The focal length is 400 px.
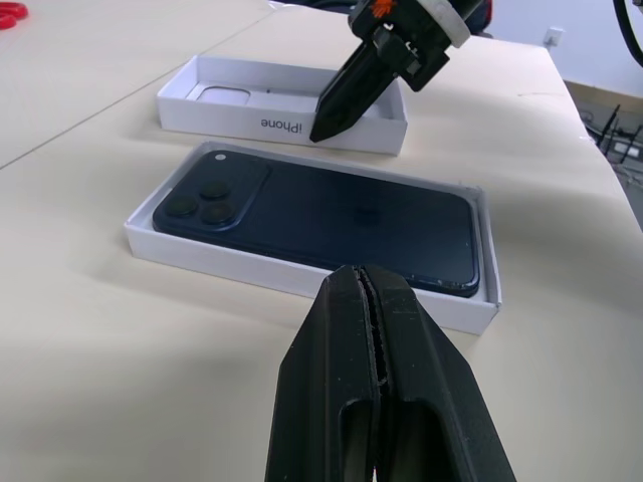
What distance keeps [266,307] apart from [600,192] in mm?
262

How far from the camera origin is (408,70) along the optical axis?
0.24 metres

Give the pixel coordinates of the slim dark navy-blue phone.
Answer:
(322, 215)

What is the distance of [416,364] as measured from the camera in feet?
0.20

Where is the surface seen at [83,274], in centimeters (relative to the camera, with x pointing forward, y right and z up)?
(18.1, -10.9, -1.5)

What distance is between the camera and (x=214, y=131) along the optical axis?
28.7cm

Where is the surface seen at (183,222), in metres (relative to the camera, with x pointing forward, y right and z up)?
(0.184, -0.064, 0.009)

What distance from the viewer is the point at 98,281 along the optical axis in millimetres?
179

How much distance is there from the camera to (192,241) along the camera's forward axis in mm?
177

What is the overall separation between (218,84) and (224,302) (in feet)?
0.78

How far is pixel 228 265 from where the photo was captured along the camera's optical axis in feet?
0.59

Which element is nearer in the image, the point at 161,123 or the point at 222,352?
the point at 222,352

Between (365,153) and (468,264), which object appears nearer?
(468,264)

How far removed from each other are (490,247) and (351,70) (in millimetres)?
140

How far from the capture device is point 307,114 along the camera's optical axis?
0.910ft

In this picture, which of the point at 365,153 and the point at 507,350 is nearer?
the point at 507,350

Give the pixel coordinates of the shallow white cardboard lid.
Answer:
(287, 104)

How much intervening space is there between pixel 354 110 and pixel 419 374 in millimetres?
228

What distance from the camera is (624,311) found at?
19.9 centimetres
